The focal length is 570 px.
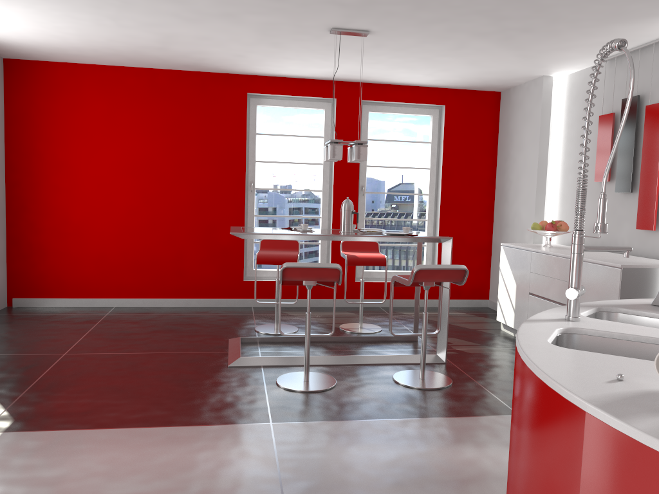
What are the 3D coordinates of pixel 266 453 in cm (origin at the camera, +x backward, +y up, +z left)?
(-283, -103, 31)

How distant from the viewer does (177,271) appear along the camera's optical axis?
6.37m

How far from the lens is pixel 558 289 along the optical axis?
4691mm

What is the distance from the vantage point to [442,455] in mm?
2874

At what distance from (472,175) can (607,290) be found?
3012 millimetres

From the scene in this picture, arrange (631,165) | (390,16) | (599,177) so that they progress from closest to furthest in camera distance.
1. (390,16)
2. (631,165)
3. (599,177)

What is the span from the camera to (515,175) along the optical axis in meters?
6.42

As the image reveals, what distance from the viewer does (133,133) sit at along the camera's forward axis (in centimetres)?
617

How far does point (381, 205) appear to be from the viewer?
6813 mm

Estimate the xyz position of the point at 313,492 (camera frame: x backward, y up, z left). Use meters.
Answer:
(-2.47, -1.06, 0.07)

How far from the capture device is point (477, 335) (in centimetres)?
550

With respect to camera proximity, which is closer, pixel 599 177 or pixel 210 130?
pixel 599 177

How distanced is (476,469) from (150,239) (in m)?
4.60

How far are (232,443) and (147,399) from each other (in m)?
0.85

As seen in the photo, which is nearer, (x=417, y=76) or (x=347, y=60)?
(x=347, y=60)

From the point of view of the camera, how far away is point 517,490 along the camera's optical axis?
1.53 metres

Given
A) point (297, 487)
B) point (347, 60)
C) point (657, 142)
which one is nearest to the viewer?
point (297, 487)

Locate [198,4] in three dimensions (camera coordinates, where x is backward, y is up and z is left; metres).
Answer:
(-4.01, 1.71, 0.92)

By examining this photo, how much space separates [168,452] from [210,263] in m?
3.75

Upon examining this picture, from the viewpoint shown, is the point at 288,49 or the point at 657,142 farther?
the point at 288,49

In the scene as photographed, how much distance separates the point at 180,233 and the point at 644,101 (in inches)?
184

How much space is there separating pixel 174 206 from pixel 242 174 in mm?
831

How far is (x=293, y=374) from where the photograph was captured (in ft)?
13.3
